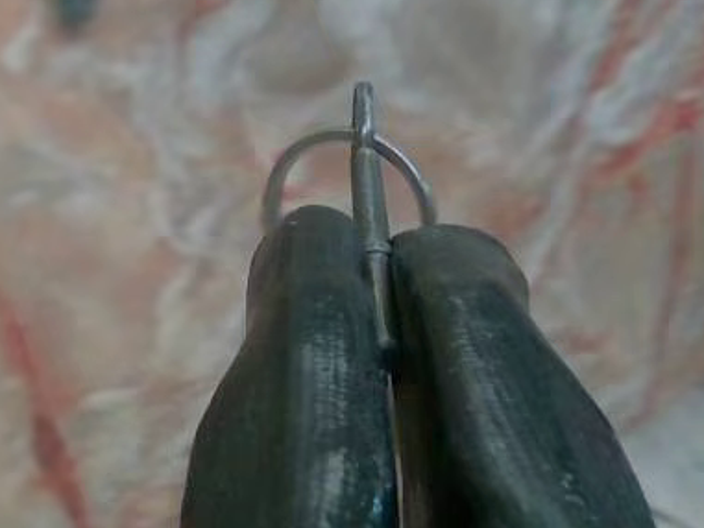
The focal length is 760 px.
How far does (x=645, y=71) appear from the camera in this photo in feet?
1.993

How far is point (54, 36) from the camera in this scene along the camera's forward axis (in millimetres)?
315

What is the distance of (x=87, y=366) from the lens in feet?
1.320

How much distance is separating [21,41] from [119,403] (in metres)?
0.210

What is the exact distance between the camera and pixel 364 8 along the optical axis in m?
0.411

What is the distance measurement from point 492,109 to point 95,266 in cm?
28.4

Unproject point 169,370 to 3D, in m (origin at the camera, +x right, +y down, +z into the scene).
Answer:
(-0.106, 0.061, 0.437)

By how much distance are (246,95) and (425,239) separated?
0.319m

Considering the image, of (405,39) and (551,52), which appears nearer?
(405,39)

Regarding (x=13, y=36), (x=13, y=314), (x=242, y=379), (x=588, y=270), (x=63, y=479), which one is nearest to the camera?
(x=242, y=379)

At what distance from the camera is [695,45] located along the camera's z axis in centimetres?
64.1

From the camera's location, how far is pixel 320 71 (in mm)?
411

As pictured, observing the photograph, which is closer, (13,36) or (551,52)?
(13,36)

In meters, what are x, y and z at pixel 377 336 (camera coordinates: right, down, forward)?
(0.002, 0.007, 0.075)

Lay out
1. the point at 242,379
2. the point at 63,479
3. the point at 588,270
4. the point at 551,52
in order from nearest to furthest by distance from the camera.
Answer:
1. the point at 242,379
2. the point at 63,479
3. the point at 551,52
4. the point at 588,270

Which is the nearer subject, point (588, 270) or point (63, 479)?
point (63, 479)

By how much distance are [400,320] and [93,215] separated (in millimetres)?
314

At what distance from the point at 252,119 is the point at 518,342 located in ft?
1.140

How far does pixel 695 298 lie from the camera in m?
0.855

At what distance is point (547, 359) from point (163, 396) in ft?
1.323

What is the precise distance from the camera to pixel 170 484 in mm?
477

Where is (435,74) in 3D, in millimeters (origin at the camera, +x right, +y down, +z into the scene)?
(52, -119, 465)

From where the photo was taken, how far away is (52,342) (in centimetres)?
38.3
